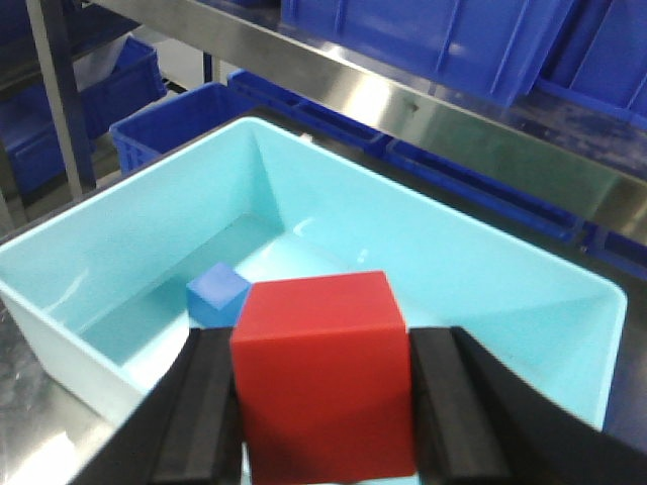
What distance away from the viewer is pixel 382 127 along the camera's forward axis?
54.4 centimetres

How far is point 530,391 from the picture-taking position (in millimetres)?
84

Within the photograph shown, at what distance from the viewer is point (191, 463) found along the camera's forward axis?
0.071 meters

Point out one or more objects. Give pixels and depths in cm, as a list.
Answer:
- red cube (318, 323): 9.7 cm
- pale turquoise tub (61, 304): 33.1 cm
- small blue cube (218, 293): 36.4 cm

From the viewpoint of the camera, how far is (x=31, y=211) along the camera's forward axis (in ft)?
4.112

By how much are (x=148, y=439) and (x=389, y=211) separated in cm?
32.5

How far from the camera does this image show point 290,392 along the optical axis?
9.7 cm

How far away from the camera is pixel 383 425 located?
10.2 centimetres

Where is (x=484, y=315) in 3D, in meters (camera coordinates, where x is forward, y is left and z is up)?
(0.390, -0.124, -0.071)

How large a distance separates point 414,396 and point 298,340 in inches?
1.02

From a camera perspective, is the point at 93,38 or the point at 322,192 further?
the point at 93,38

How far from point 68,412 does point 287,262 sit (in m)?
0.198

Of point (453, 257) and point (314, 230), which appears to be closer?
point (453, 257)

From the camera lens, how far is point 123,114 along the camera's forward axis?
146.5 cm

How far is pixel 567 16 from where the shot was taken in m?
0.542

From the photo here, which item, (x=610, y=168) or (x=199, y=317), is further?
(x=610, y=168)

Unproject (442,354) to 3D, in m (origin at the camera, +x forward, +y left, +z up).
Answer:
(0.100, -0.023, -0.026)
